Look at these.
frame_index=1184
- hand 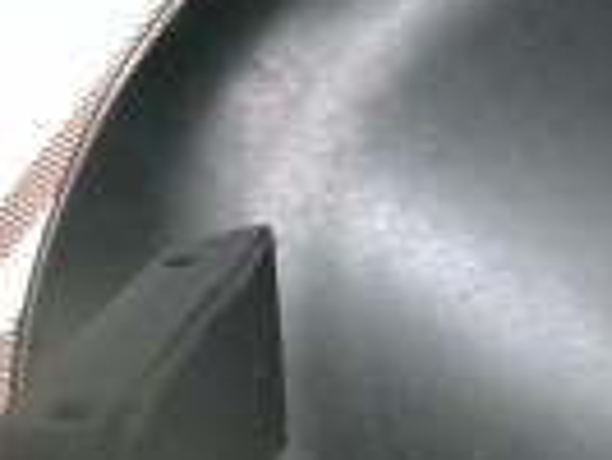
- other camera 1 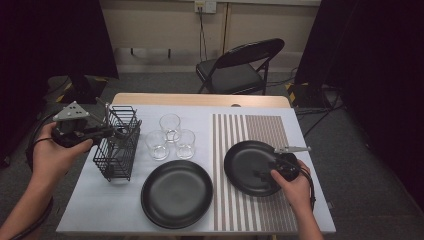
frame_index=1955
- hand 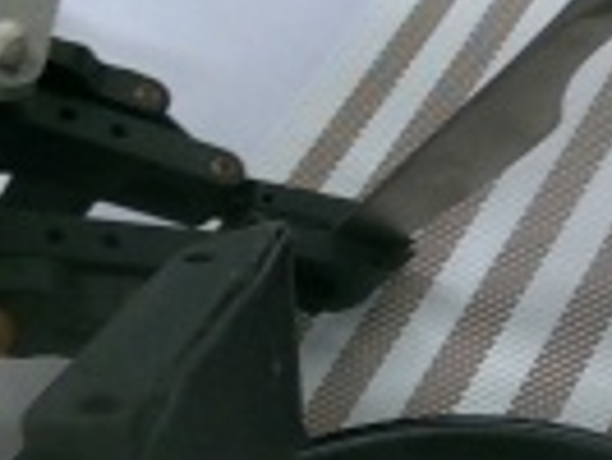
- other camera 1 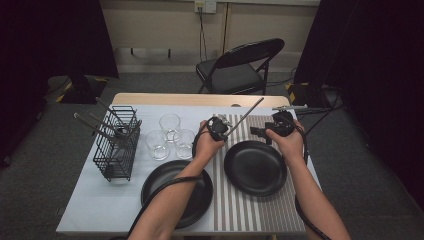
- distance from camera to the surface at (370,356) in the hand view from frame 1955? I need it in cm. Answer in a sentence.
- The distance between the lens and the surface at (370,356) in the hand view from frame 1955 is 24.2 centimetres.
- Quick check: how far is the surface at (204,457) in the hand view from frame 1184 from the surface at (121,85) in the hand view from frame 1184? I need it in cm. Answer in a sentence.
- The real-world distance between the surface at (204,457) in the hand view from frame 1184 and the surface at (121,85) in the hand view from frame 1184 is approximately 11.3 centimetres.
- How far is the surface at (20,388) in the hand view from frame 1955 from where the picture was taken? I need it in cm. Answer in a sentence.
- The surface at (20,388) in the hand view from frame 1955 has a depth from the camera of 28.0 centimetres.
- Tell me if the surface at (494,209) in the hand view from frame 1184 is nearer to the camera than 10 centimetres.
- no
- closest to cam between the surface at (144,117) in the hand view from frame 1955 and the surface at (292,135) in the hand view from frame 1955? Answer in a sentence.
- Depth-wise, of the surface at (144,117) in the hand view from frame 1955 and the surface at (292,135) in the hand view from frame 1955, the nearer is the surface at (144,117) in the hand view from frame 1955.
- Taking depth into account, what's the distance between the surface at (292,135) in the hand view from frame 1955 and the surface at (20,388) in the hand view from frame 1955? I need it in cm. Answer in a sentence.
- Measured point to point, the surface at (292,135) in the hand view from frame 1955 and the surface at (20,388) in the hand view from frame 1955 are 9.7 centimetres apart.
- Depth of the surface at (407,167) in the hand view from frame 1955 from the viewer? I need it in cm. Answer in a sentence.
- The camera is separated from the surface at (407,167) in the hand view from frame 1955 by 21.8 centimetres.
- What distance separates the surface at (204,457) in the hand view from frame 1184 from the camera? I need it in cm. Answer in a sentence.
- The surface at (204,457) in the hand view from frame 1184 sits 8.5 centimetres from the camera.
